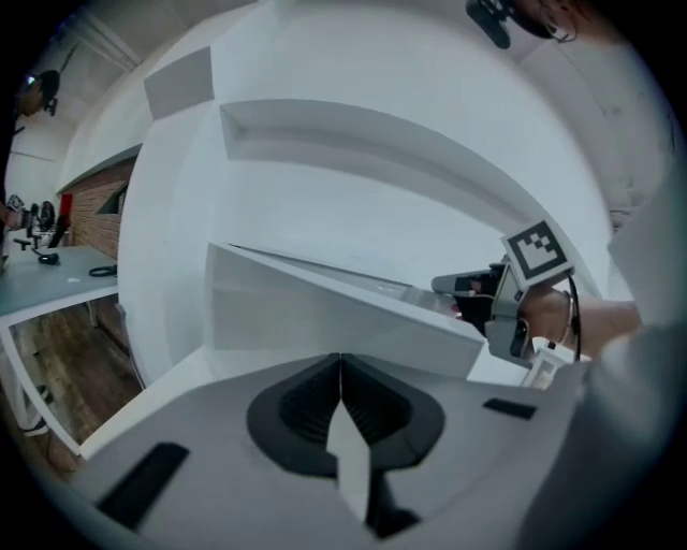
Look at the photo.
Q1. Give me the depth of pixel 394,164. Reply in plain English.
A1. In this image, the depth of pixel 394,164 is roughly 514 mm.

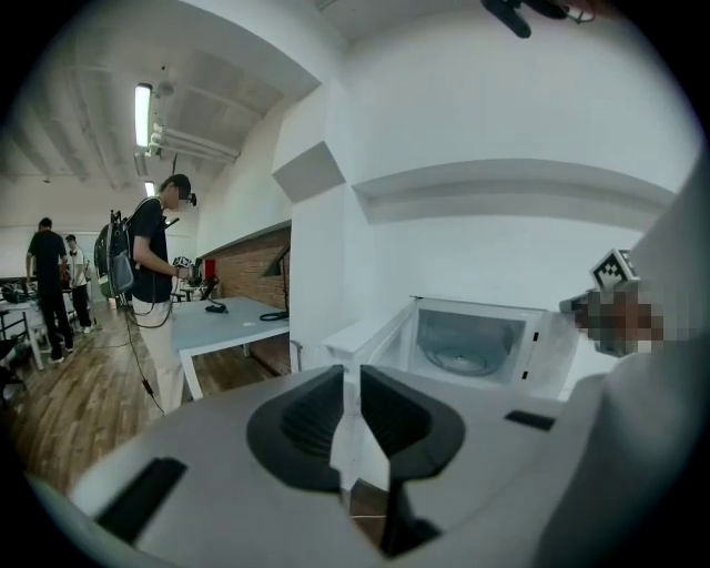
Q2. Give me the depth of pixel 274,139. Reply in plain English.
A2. In this image, the depth of pixel 274,139 is roughly 1152 mm.

